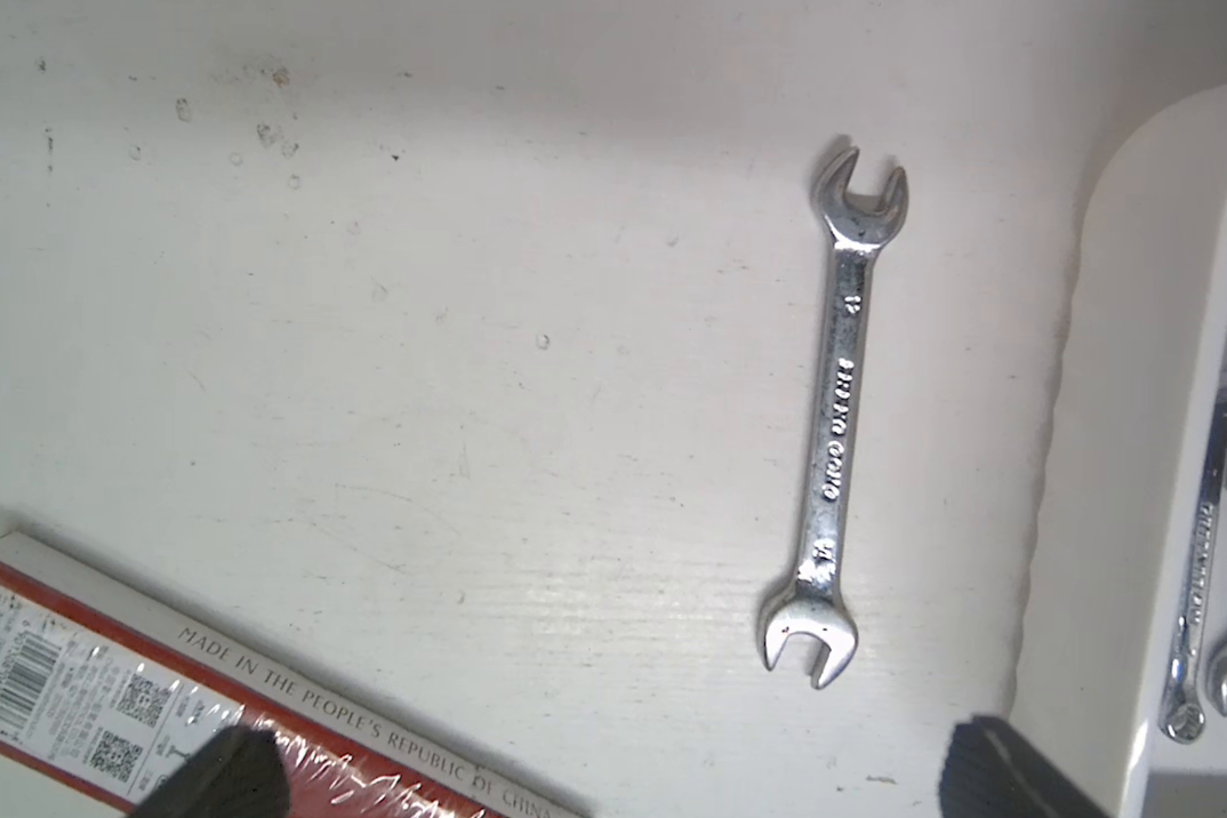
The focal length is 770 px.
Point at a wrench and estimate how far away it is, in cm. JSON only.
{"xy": [803, 609], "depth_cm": 23.2}
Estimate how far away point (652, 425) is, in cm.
22.7
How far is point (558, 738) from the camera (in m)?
0.239
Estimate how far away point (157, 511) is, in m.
0.221
